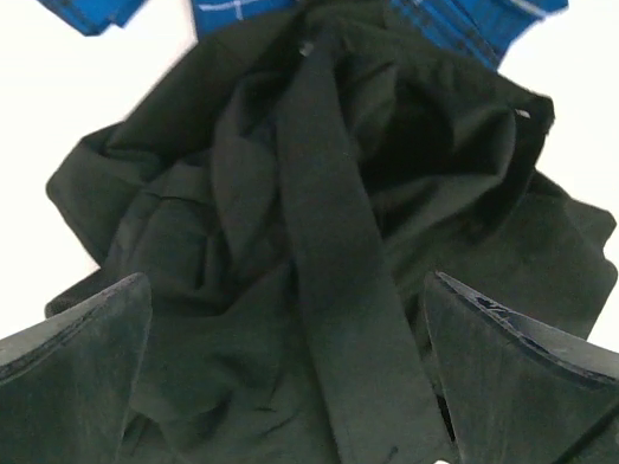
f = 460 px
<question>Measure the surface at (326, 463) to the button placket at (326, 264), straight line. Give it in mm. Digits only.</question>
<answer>91</answer>
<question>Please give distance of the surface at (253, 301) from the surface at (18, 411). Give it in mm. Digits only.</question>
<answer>119</answer>
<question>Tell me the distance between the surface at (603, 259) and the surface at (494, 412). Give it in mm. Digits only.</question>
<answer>156</answer>
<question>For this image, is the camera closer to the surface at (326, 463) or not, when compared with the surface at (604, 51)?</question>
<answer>yes</answer>
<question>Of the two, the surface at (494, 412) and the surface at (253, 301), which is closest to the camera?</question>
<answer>surface at (494, 412)</answer>
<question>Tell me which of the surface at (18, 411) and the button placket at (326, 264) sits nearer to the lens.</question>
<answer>surface at (18, 411)</answer>
